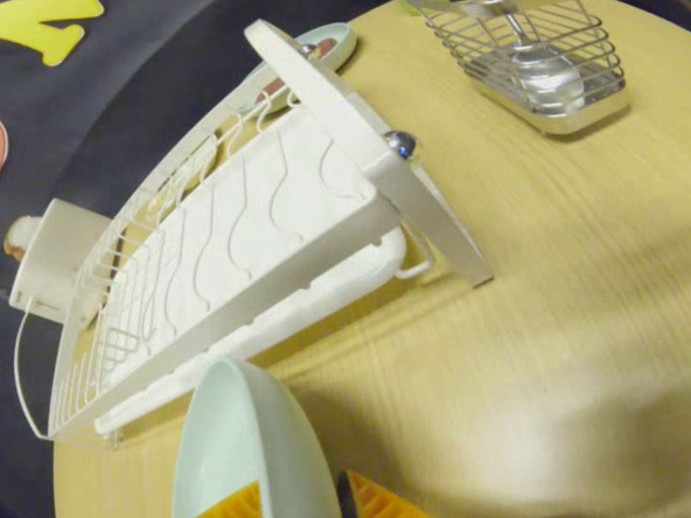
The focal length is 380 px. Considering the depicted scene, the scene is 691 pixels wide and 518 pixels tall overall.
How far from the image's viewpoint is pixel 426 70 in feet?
0.98

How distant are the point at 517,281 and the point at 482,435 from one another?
8.4cm

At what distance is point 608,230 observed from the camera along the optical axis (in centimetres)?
14.9

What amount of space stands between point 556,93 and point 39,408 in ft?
4.14

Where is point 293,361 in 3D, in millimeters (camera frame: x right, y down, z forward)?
(-33, 74, 231)

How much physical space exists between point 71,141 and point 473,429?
0.87 meters

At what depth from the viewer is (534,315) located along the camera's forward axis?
0.512 ft

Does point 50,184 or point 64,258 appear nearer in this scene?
point 64,258

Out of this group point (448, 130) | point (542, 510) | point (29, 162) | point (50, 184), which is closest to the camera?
point (542, 510)

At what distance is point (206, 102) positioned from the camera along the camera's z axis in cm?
64.2

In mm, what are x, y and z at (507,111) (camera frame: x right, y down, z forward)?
(111, -121, 221)

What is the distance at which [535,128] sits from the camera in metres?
0.20

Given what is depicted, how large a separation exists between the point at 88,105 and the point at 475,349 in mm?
802

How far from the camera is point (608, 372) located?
12.1 centimetres

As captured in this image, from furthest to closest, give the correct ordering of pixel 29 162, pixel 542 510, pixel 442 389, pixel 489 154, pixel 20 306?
1. pixel 29 162
2. pixel 20 306
3. pixel 489 154
4. pixel 442 389
5. pixel 542 510

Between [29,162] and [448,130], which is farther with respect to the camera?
[29,162]

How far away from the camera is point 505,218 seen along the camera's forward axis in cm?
19.0

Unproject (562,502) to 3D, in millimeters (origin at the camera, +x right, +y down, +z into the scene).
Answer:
(93, 104, 100)

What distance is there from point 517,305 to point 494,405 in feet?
0.18

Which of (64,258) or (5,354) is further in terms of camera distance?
(5,354)

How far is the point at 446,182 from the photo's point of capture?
0.23 meters

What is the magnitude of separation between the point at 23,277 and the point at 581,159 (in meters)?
0.64

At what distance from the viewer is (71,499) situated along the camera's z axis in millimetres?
390
